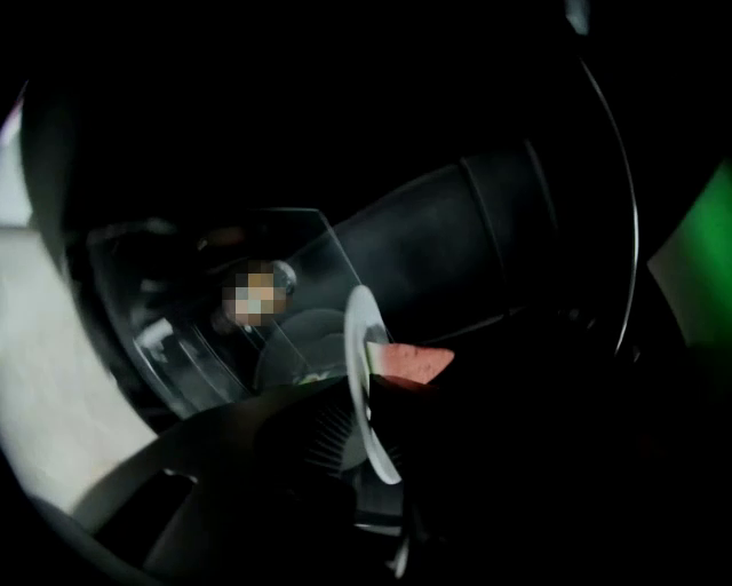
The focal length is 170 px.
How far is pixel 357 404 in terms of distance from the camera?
8.7 cm

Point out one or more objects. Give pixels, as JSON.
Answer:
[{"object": "plate", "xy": [357, 333]}, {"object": "wedge", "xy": [414, 364]}]

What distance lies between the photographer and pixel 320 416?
0.231ft

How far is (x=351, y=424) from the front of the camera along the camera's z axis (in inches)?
3.57
